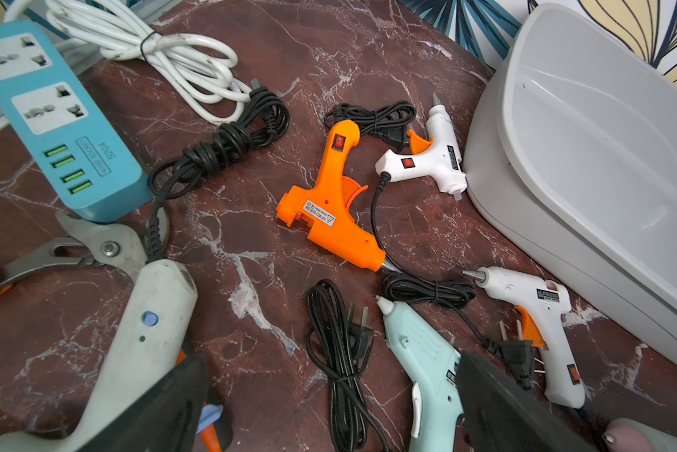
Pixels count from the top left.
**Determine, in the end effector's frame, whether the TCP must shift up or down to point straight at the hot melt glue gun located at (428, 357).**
down

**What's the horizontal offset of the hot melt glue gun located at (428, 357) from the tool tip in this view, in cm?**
7.7 cm to the right

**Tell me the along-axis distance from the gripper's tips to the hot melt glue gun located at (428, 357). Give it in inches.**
3.1 in

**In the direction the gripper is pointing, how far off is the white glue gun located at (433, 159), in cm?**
21.7 cm

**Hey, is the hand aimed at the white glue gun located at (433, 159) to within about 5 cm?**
no

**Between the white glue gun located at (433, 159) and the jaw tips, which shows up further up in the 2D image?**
the white glue gun located at (433, 159)

